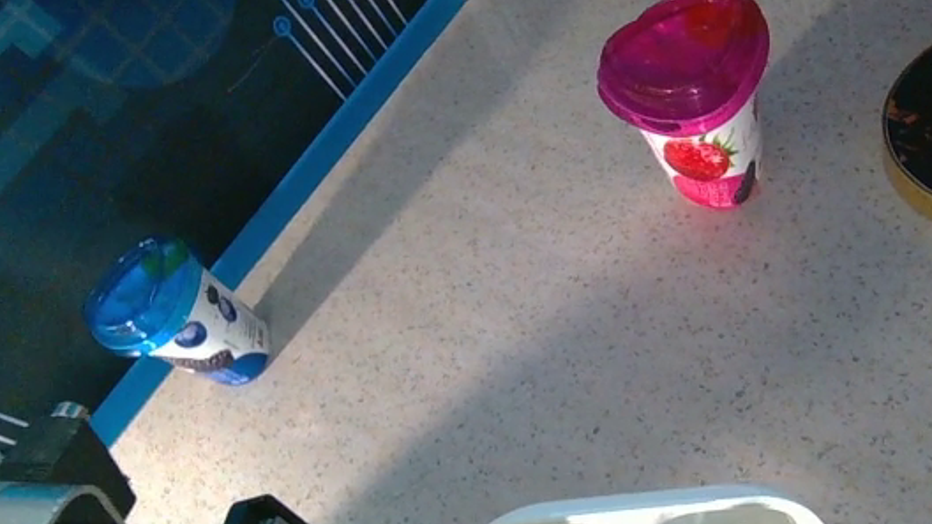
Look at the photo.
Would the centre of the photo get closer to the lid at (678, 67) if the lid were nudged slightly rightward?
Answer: no
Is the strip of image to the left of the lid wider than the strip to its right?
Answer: yes
